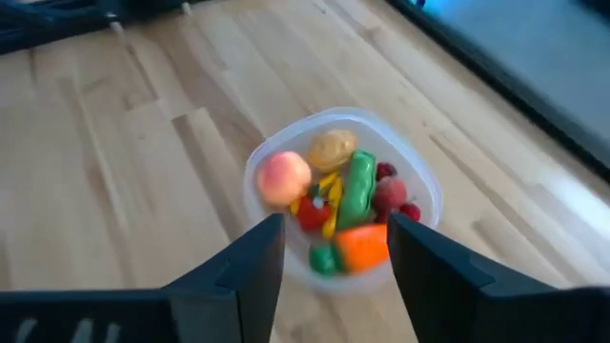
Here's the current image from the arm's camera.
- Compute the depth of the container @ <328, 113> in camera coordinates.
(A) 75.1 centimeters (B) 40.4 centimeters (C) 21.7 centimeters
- B
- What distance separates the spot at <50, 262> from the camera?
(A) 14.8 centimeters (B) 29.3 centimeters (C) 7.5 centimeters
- B
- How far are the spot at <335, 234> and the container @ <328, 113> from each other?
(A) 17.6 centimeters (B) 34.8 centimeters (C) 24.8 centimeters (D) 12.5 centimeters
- A
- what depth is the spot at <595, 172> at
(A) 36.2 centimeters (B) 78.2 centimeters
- A
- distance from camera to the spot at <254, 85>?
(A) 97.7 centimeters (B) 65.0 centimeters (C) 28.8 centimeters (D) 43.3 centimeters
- D
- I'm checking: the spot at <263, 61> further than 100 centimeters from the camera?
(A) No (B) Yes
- A
